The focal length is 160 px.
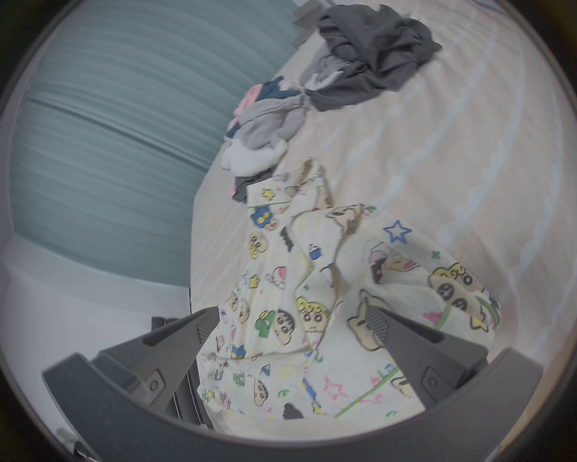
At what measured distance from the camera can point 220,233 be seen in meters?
0.48

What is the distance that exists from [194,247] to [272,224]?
2.153 ft

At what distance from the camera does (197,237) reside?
72.3 centimetres

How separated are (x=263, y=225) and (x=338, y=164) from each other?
160mm

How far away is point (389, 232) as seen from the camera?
0.14m

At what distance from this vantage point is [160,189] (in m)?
1.10

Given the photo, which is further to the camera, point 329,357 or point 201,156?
point 201,156

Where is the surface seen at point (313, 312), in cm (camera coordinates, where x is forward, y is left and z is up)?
(16.2, -2.9, -9.2)

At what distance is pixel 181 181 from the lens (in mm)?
1168

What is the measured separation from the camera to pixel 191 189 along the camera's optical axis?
49.41 inches

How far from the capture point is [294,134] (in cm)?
33.5

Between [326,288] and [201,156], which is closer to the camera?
[326,288]

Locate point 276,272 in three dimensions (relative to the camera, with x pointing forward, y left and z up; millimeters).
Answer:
(241, 18, -66)

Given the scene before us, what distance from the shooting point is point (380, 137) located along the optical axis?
0.18 m

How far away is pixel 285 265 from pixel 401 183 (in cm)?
19.1

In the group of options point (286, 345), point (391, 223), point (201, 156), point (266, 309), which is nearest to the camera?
point (391, 223)

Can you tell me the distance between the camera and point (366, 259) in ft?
0.47

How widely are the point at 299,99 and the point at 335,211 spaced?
33.1 cm

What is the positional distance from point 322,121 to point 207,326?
0.37 metres

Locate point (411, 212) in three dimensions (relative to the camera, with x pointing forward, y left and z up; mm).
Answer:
(135, -128, 20)

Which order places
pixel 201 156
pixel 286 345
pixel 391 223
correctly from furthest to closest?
pixel 201 156, pixel 286 345, pixel 391 223

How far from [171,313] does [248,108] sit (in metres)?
2.16

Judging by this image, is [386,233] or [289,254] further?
[289,254]
